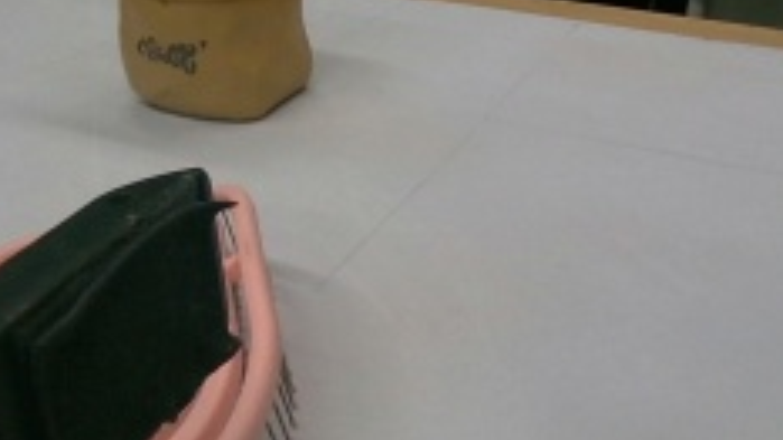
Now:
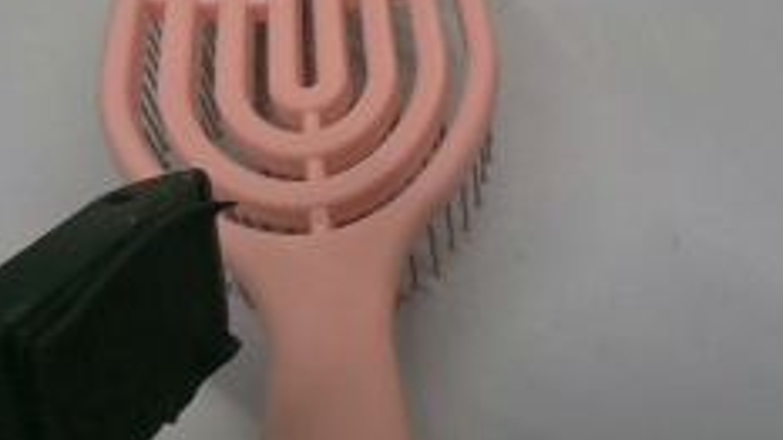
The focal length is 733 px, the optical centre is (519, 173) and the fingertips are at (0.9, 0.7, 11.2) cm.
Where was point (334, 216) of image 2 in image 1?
out of view
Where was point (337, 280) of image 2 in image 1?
out of view
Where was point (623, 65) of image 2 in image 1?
[431, 316]
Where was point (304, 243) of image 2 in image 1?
out of view
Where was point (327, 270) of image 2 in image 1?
out of view
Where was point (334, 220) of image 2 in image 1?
out of view
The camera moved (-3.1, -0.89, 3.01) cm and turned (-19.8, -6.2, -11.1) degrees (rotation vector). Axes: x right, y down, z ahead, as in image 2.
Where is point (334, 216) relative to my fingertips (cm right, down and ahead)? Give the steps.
Same point in image 1: out of view, so can't triangulate
Depth ≈ 12.6 cm
Right of the camera = (x - centre x) × depth / focal length = (334 - 519) × 12.6 / 733 = -3.2 cm
Down from the camera = (y - centre y) × depth / focal length = (216 - 173) × 12.6 / 733 = 0.7 cm
From the fingertips = (right, down, depth) - fingertips = (-3.2, 0.7, 12.6) - (0.9, 0.7, 11.2) = (-4.1, 0.0, 1.4) cm
Between the fingers? maybe
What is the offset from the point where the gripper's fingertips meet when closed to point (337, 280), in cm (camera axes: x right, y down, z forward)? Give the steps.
Same point in image 1: out of view, so can't triangulate
Depth ≈ 11.8 cm
Right of the camera = (x - centre x) × depth / focal length = (337 - 519) × 11.8 / 733 = -2.9 cm
Down from the camera = (y - centre y) × depth / focal length = (280 - 173) × 11.8 / 733 = 1.7 cm
From the fingertips = (right, down, depth) - fingertips = (-2.9, 1.7, 11.8) - (0.9, 0.7, 11.2) = (-3.8, 1.0, 0.6) cm
Between the fingers? maybe
